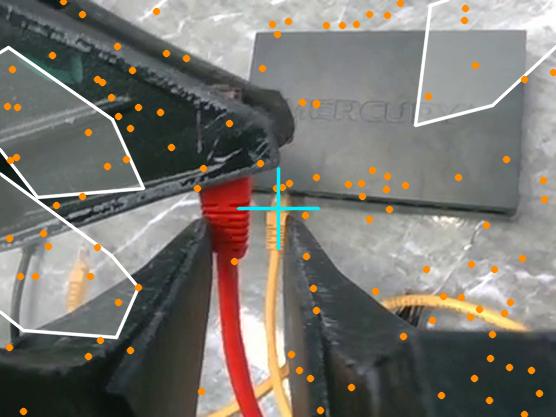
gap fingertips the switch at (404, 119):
20 centimetres
